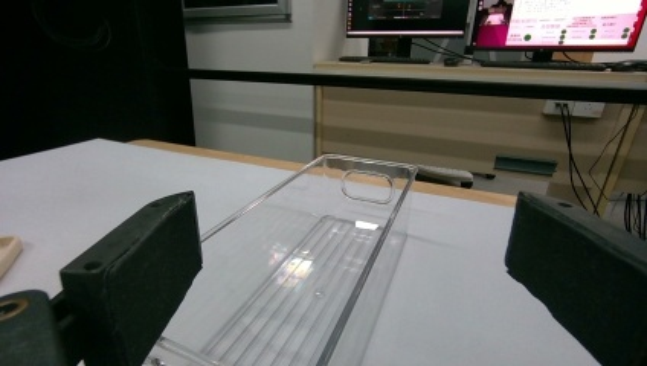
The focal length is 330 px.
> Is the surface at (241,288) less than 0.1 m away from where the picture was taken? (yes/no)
no
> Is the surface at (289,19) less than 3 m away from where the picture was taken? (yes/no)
yes
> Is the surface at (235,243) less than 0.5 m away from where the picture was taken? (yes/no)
yes
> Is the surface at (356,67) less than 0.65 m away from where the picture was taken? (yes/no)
no
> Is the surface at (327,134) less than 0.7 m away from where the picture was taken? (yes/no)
no
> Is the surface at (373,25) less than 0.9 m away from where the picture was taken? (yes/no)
no
